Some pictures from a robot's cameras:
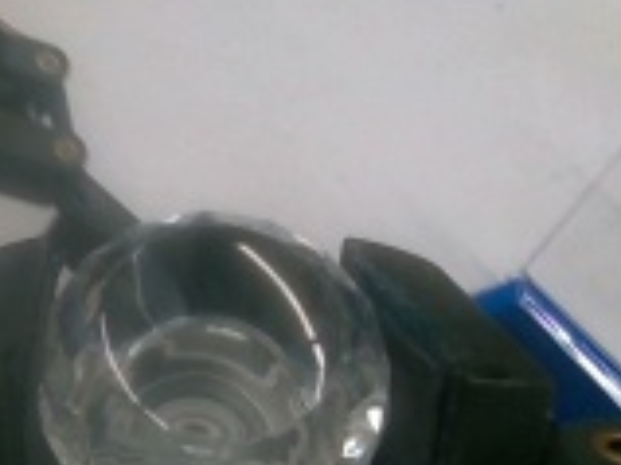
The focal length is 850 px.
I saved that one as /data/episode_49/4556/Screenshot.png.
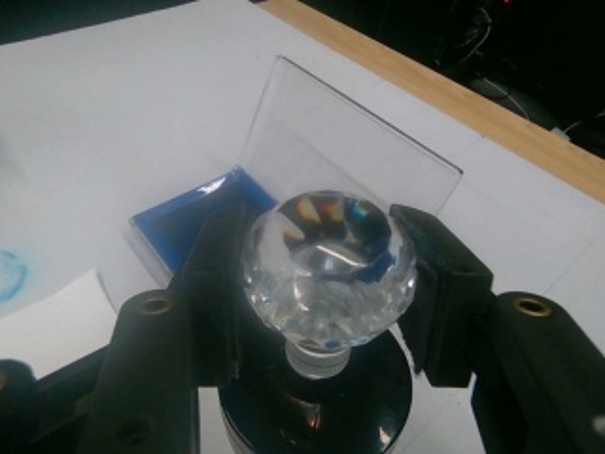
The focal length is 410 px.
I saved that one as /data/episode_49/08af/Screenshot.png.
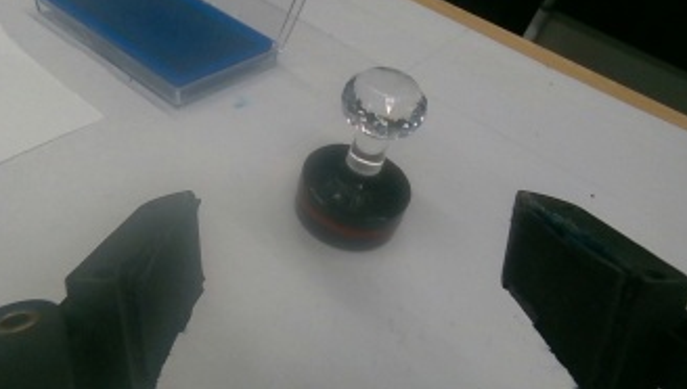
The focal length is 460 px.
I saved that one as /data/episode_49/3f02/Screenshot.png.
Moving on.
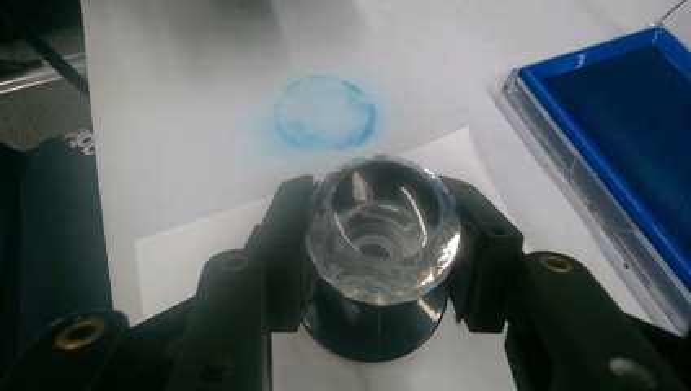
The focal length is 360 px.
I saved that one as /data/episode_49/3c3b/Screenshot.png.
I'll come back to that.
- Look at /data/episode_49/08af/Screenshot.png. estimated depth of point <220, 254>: 8.4 cm
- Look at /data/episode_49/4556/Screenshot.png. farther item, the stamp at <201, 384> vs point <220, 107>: point <220, 107>
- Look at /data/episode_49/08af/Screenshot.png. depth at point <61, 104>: 35.4 cm
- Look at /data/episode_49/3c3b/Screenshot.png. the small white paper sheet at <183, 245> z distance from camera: 14.2 cm
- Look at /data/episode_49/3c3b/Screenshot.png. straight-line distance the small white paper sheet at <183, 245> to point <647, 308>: 18.2 cm
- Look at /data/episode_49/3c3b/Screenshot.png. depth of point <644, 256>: 13.5 cm
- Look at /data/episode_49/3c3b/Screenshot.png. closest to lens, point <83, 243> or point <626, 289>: point <626, 289>
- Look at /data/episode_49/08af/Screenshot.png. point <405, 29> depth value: 143.9 cm
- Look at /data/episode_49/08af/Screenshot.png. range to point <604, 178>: 38.4 cm
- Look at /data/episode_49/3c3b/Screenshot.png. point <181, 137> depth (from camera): 16.4 cm
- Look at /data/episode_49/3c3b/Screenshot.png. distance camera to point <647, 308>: 13.4 cm
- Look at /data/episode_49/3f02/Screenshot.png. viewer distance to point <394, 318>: 19.3 cm
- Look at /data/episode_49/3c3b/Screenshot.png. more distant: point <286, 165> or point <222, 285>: point <286, 165>
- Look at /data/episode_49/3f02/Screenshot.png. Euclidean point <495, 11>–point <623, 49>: 43.8 cm
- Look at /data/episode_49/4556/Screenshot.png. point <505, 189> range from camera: 36.3 cm
